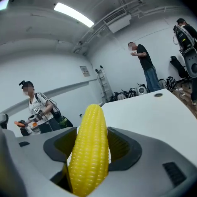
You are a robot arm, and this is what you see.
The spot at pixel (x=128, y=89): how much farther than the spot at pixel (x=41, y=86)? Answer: The offset in depth of the spot at pixel (x=128, y=89) relative to the spot at pixel (x=41, y=86) is 4.4 feet.
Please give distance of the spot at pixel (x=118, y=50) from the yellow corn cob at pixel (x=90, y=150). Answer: Between the spot at pixel (x=118, y=50) and the yellow corn cob at pixel (x=90, y=150), the distance is 9.5 feet.
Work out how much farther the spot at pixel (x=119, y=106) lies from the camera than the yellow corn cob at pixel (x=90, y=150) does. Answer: The camera's distance to the spot at pixel (x=119, y=106) is greater than its distance to the yellow corn cob at pixel (x=90, y=150) by 1.3 feet.
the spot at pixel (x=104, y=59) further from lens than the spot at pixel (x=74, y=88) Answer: Yes.
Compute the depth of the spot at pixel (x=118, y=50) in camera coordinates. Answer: Looking through the camera, the spot at pixel (x=118, y=50) is about 6.4 feet away.
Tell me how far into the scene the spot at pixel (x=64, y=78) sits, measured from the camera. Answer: Looking through the camera, the spot at pixel (x=64, y=78) is about 5.1 feet away.
